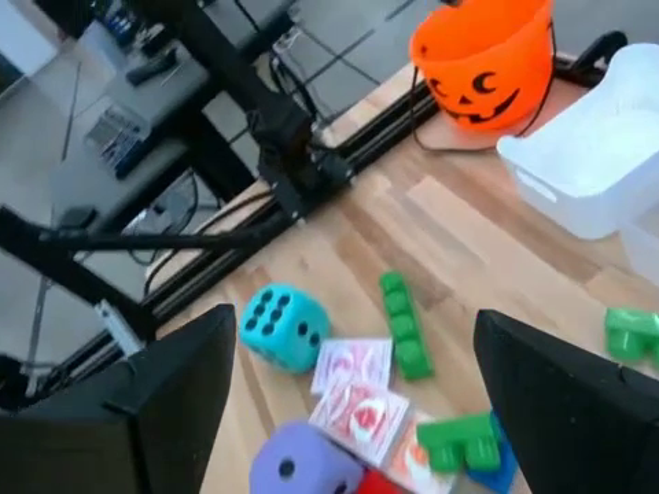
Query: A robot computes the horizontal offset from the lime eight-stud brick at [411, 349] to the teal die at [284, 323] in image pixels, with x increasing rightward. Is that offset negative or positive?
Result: negative
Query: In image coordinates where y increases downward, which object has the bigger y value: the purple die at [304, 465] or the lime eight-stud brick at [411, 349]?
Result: the purple die
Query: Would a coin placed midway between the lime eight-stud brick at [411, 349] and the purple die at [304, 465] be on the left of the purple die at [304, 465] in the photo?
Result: no
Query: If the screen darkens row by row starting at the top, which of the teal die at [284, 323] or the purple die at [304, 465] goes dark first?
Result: the teal die
